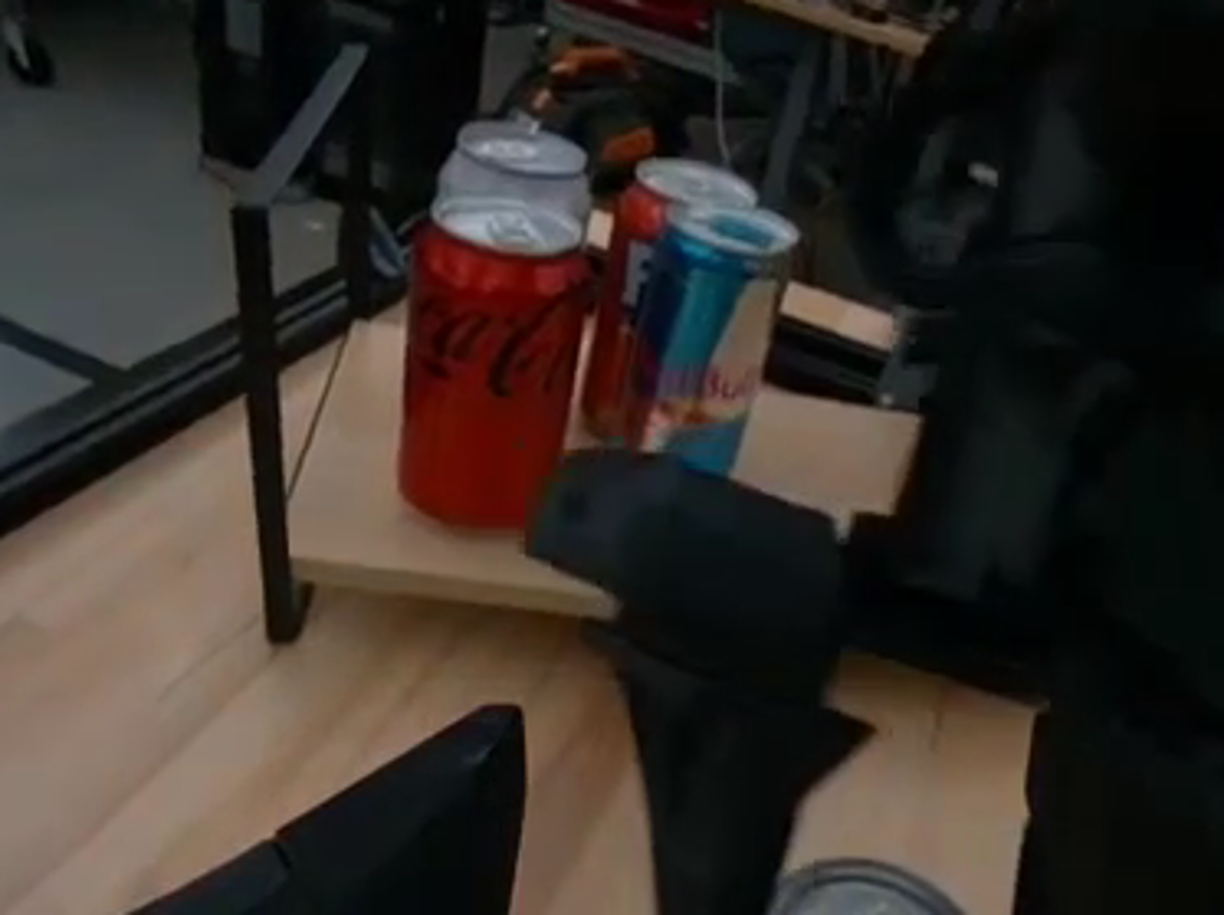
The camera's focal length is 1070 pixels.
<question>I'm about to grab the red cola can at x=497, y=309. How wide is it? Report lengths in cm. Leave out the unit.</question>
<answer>6</answer>
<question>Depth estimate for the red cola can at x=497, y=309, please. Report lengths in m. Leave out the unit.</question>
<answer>0.37</answer>
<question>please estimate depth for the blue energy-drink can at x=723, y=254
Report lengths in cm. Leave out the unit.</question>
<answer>39</answer>
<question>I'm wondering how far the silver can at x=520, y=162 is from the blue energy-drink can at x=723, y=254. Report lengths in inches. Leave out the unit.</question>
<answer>4</answer>
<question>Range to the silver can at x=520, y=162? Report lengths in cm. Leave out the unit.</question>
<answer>44</answer>
